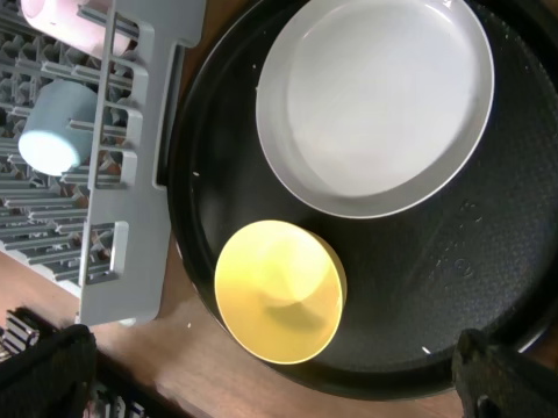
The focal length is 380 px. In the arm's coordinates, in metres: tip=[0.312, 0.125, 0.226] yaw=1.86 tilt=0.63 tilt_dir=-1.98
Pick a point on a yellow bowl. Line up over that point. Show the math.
Yellow bowl: pixel (279, 286)
Where the gripper would land: (417, 243)
Error right in the image ≈ -0.123 m
Error up in the image ≈ -0.049 m
Image right, in the arm's axes = (cos(yaw), sin(yaw)) = (cos(1.86), sin(1.86)) = (-0.285, 0.958)
Image up, in the arm's axes = (-sin(yaw), cos(yaw)) = (-0.958, -0.285)
Move = error right · image right + error up · image up = -0.123 · (-0.285, 0.958) + (-0.049) · (-0.958, -0.285) = (0.082, -0.104) m
Goal = tip + move = (0.312, 0.125) + (0.082, -0.104) = (0.394, 0.021) m
Length of the move = √(0.082² + (-0.104)²) = 0.132 m
Lined up to begin with (within 0.02 m)? 0.132 ≥ 0.02, so no
